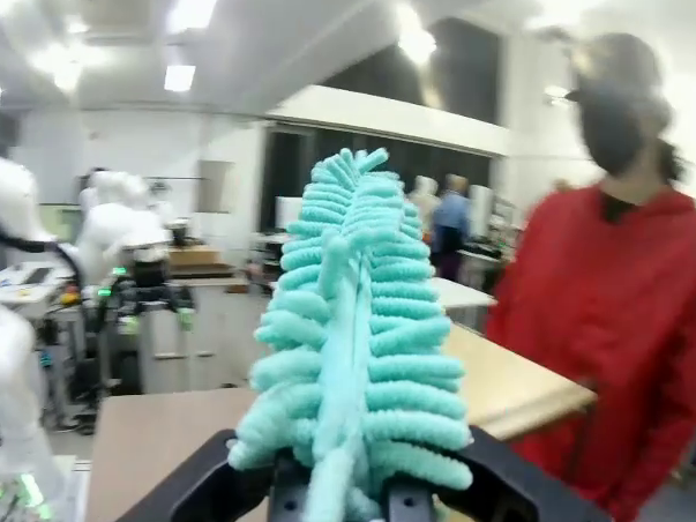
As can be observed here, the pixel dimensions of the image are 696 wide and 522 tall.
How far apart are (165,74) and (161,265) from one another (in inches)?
147.22

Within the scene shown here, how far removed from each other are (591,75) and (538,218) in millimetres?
294

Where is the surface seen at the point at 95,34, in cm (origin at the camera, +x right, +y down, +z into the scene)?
(-195.1, -178.0, 246.3)

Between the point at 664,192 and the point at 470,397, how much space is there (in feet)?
1.600

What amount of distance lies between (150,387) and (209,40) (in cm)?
253.3

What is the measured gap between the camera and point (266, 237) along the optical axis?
566.2 centimetres

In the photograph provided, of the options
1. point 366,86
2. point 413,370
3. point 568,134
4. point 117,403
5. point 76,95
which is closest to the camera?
point 413,370

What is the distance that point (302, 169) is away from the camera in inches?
259.53

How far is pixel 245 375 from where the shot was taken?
9.845ft

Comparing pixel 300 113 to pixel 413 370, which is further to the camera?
pixel 300 113

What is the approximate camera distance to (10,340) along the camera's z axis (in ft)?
1.952

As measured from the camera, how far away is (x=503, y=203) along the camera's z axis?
605.8 cm

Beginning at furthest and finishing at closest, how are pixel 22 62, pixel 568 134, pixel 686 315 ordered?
pixel 568 134, pixel 22 62, pixel 686 315

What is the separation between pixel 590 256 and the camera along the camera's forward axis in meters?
0.593

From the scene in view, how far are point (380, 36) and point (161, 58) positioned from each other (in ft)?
6.727

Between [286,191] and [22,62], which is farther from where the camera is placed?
[286,191]

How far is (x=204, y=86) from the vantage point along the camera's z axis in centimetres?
405.3

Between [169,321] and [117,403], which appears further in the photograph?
[169,321]

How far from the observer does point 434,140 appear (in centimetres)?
612.0

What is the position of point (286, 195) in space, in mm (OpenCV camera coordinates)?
(-976, -1045, 6554)

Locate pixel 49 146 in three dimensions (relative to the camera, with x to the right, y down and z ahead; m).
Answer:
(-3.947, -1.548, 4.354)

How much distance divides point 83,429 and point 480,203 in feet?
17.092

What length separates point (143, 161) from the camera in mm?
5216
